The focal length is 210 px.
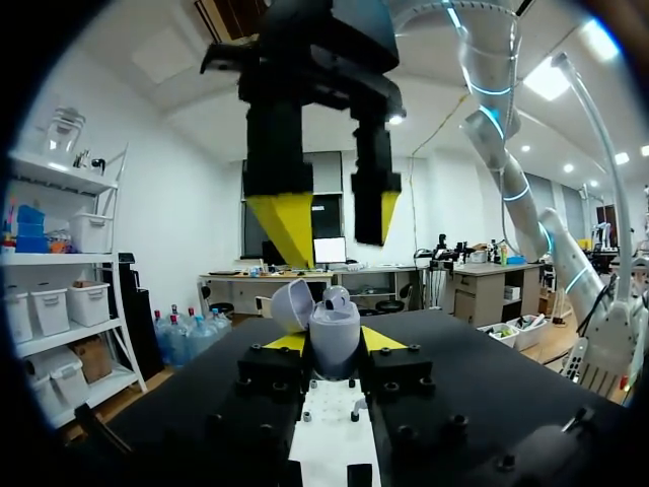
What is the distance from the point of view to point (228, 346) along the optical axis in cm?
43.6

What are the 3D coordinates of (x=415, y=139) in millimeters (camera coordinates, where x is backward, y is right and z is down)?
(-2533, 1119, -1495)

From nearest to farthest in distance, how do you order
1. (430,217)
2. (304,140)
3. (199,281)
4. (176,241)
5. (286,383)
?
1. (286,383)
2. (176,241)
3. (199,281)
4. (304,140)
5. (430,217)

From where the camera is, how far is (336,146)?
2833 mm

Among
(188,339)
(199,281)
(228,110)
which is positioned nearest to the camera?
(188,339)

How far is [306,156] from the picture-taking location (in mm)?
3041

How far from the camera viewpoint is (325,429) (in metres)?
0.186

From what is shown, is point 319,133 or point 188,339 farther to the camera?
point 319,133

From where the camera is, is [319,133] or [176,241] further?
[319,133]

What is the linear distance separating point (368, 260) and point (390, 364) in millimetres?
2877

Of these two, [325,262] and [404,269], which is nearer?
[404,269]

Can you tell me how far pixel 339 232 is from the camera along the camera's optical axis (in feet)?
10.059

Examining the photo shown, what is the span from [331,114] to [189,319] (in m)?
2.506

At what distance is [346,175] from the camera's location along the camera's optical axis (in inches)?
118.85

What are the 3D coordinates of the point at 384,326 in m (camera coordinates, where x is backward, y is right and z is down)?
(-0.571, 0.145, 0.224)

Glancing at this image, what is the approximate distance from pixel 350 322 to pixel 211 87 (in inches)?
89.18

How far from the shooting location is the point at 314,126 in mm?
2264

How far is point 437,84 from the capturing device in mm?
1400

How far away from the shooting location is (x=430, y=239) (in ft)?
9.645

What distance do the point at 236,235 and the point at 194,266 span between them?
901mm

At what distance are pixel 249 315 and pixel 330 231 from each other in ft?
5.544

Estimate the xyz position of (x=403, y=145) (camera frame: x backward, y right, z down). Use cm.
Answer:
(-272.0, 99.2, -147.2)

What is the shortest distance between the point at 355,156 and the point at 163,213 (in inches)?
105.53
